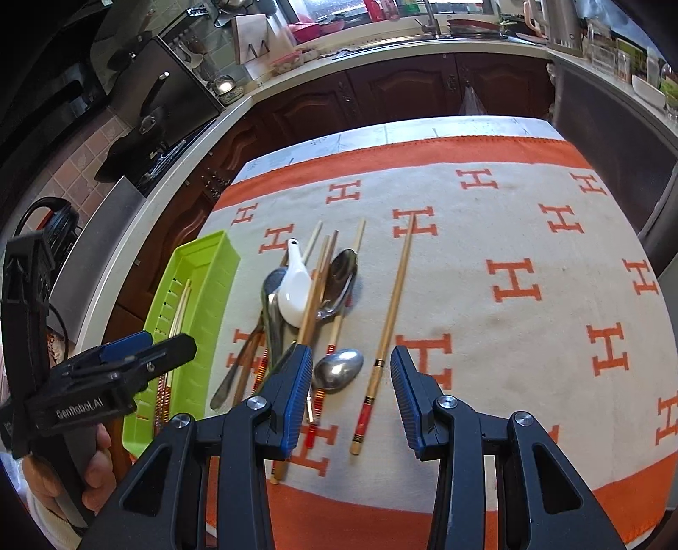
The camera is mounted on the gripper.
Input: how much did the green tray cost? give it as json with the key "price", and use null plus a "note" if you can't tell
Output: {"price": null, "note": "can't tell the price from the photo"}
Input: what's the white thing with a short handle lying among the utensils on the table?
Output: it's a white spoon, like the kind used for soup.
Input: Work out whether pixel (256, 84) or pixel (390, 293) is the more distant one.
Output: pixel (256, 84)
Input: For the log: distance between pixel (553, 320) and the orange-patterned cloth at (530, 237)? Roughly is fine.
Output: 4 in
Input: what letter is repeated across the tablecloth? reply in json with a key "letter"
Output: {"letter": "h"}
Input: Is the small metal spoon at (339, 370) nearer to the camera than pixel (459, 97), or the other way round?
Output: the small metal spoon at (339, 370)
